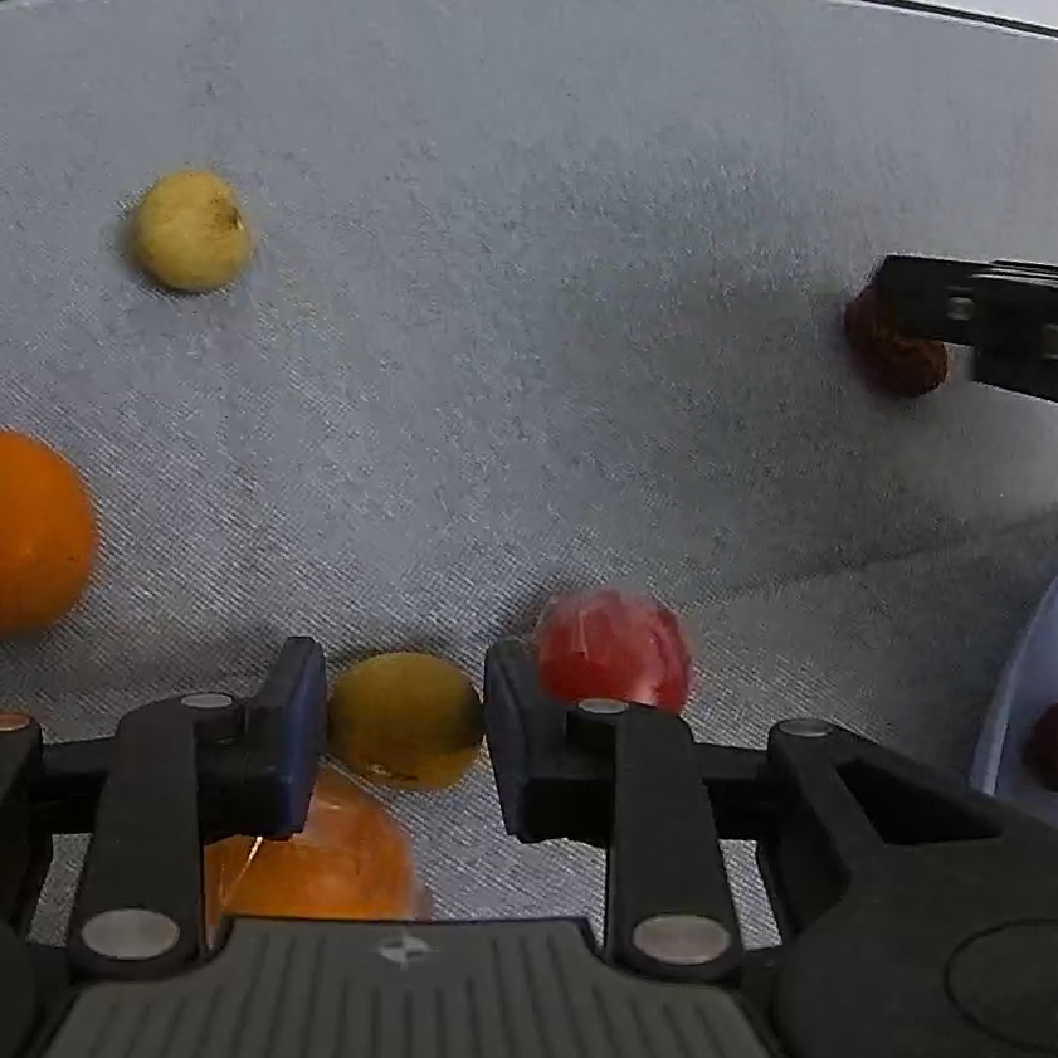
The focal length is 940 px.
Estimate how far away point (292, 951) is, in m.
0.059
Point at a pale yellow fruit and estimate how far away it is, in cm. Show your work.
Pixel: (189, 230)
Opposite edges: (166, 175), (205, 293)
Apparent size = sqrt((205 - 166)^2 + (293 - 175)^2) = 124 px
True size: about 2.8 cm
Distance = focal length * true size / apparent size = 940 * 2.8 / 124 = 21.2 cm
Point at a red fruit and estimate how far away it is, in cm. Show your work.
Pixel: (613, 647)
Opposite edges: (532, 640), (691, 656)
Apparent size = sqrt((691 - 532)^2 + (656 - 640)^2) = 160 px
True size: about 3.1 cm
Distance = focal length * true size / apparent size = 940 * 3.1 / 160 = 18.2 cm
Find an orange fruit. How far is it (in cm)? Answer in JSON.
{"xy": [312, 861], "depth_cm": 12.7}
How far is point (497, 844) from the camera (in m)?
0.172
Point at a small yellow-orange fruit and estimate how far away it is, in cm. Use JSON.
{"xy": [403, 718], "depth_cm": 14.2}
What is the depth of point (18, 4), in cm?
24.8
